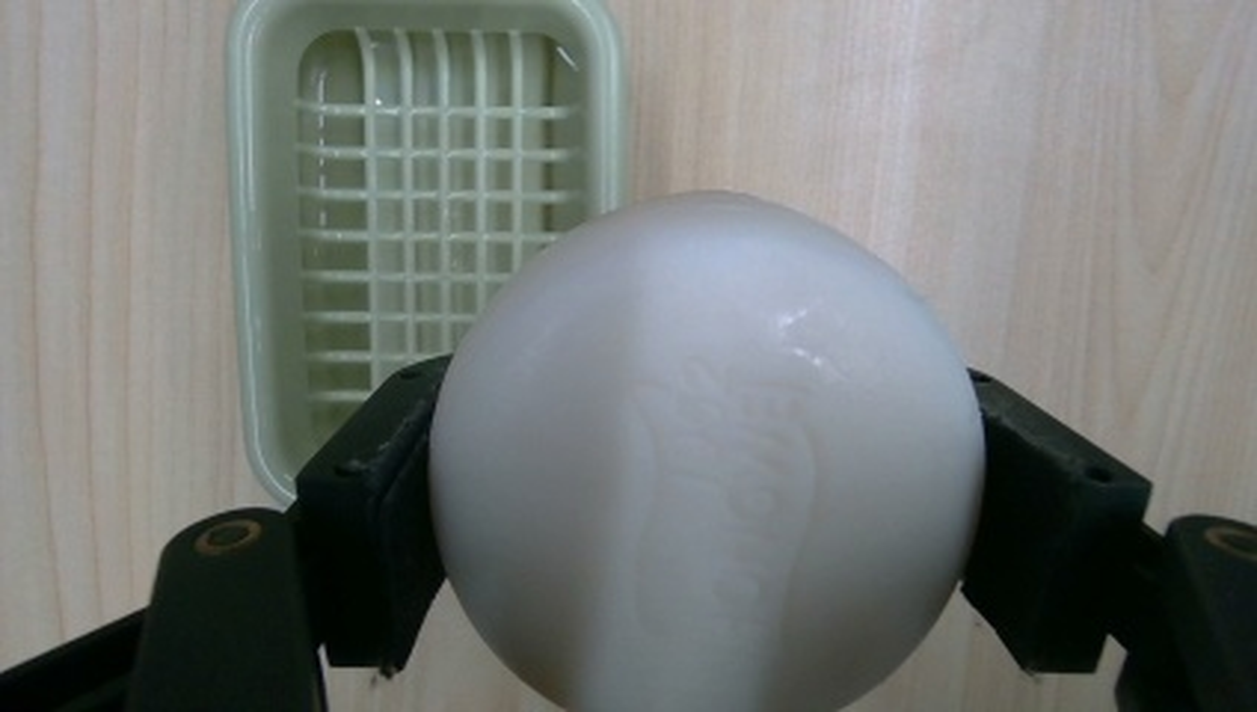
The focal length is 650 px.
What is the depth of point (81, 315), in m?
0.17
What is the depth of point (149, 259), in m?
0.17
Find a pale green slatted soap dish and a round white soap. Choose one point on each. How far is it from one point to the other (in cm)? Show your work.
Pale green slatted soap dish: pixel (425, 117), depth ≈ 15.3 cm
Round white soap: pixel (710, 422), depth ≈ 6.6 cm
Difference across the image ≈ 8.5 cm
Depth difference = 15.3 − 6.6 = 8.7 cm
Distance = √(difference across the image² + depth difference²) = √(8.5² + 8.7²) = 12.2 cm
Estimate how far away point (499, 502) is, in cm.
7.1
